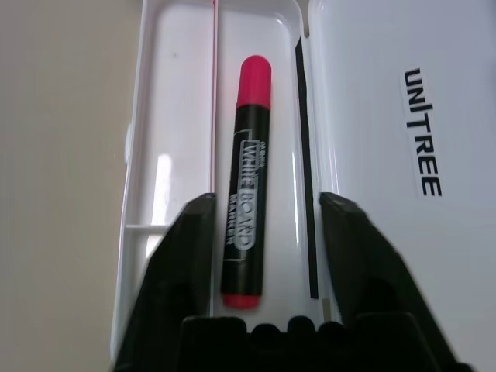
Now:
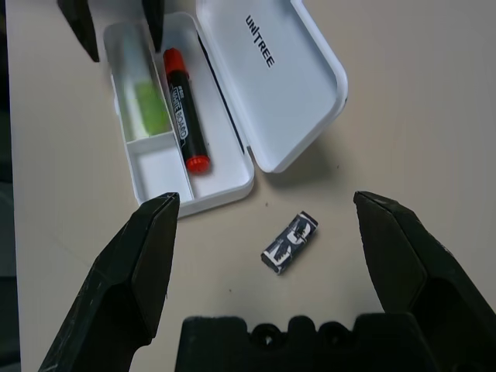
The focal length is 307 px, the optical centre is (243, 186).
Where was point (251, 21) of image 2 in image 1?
[418, 82]
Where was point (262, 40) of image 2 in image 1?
[428, 135]
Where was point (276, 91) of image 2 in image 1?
[427, 252]
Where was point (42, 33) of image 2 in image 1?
out of view
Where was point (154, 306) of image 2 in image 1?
on the gripper
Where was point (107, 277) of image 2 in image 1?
on the gripper
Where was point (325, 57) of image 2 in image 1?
out of view
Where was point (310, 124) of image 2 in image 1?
out of view
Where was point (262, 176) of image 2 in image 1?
hidden
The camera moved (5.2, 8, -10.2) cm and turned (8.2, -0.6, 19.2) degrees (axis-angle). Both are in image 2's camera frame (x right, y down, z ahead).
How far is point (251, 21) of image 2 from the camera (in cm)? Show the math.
Same point in image 1: (418, 82)
Lens distortion: small
Corrected for the turn = (418, 82) rotated by (-8.2, 0.6, -19.2) degrees = (379, 79)
Disparity in x = 379 - 251 = 128 px
Pixels from centre = 379 - 243 = 136 px
Depth = (focal length * move right - pixels from centre * move ahead) / disparity = (307 * 5.2 - 136 * (-10.2)) / 128 = (1596.4 - (-1387.2)) / 128 = 2983.6 / 128 = 23.3 cm
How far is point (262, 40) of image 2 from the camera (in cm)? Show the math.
Same point in image 1: (428, 135)
Lens distortion: small
Corrected for the turn = (428, 135) rotated by (-8.2, 0.6, -19.2) degrees = (408, 121)
Disparity in x = 408 - 262 = 146 px
Pixels from centre = 408 - 243 = 165 px
Depth = (focal length * move right - pixels from centre * move ahead) / disparity = (307 * 5.2 - 165 * (-10.2)) / 146 = (1596.4 - (-1683)) / 146 = 3279.4 / 146 = 22.5 cm
